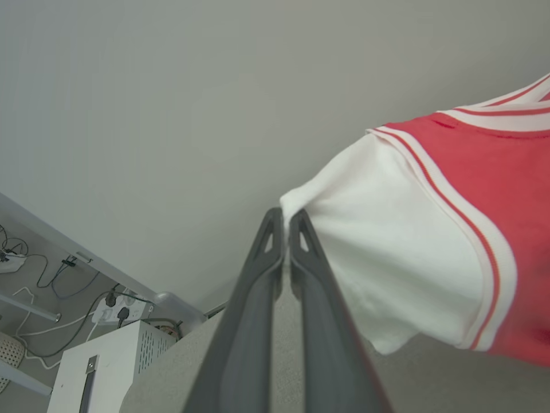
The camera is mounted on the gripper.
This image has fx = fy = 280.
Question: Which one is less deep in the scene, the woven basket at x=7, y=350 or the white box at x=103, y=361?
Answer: the white box

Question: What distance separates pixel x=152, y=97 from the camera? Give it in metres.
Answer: approximately 0.378 m

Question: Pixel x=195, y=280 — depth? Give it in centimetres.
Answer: approximately 65.9 cm

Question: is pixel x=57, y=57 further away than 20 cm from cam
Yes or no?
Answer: yes

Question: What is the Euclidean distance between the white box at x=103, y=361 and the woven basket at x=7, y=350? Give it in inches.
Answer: approximately 24.2 in

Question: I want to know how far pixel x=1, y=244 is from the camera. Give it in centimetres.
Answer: approximately 167.7 cm

